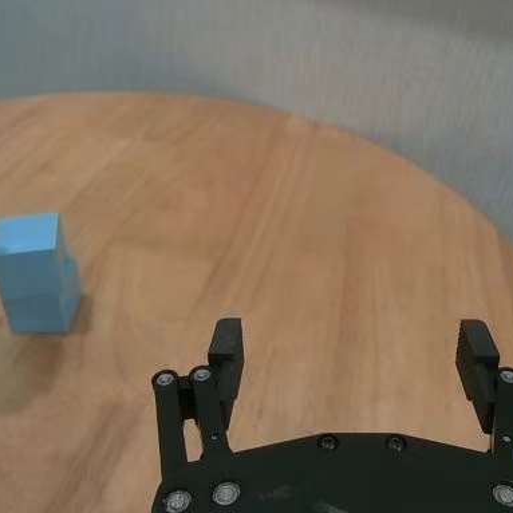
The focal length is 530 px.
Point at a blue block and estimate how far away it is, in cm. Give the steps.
Pixel: (28, 252)
Opposite edges: (23, 216), (32, 295)
Apparent size = √((32 - 23)² + (295 - 216)²) = 80 px
True size ≈ 4.0 cm
Distance = focal length × true size / apparent size = 530 × 4.0 / 80 = 26.5 cm
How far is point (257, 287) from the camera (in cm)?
33.3
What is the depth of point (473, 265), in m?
0.371
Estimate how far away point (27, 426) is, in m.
0.242
